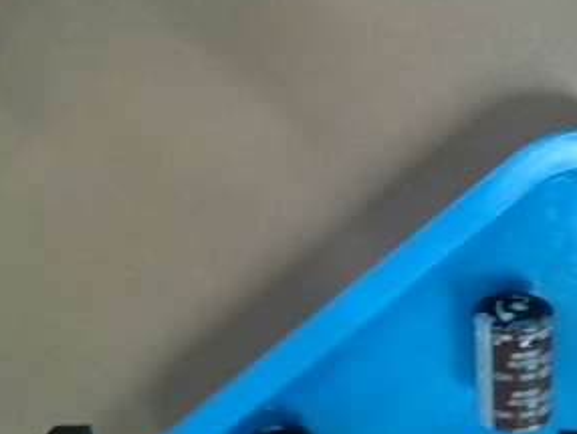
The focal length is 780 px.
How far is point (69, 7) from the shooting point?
0.29 metres

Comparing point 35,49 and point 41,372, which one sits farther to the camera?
point 41,372

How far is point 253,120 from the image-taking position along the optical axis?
11.60 inches

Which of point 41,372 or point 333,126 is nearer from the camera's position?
point 333,126

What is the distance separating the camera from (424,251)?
272 millimetres

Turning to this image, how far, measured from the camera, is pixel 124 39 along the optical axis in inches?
11.37

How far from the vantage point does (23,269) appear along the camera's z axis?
0.33 m

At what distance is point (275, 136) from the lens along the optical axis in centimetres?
29.6

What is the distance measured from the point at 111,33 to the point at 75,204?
69mm

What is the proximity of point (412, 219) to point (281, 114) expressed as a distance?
0.213ft

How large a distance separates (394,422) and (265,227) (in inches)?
3.96

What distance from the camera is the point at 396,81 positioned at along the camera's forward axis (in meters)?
0.28

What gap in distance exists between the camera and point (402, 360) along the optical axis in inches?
12.59

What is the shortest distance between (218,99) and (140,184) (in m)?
0.05

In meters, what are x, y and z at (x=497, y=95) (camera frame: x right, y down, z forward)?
(0.078, -0.045, 0.282)

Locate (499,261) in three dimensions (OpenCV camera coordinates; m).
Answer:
(0.083, 0.017, 0.301)

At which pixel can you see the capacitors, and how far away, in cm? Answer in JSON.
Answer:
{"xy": [519, 360], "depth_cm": 28.2}
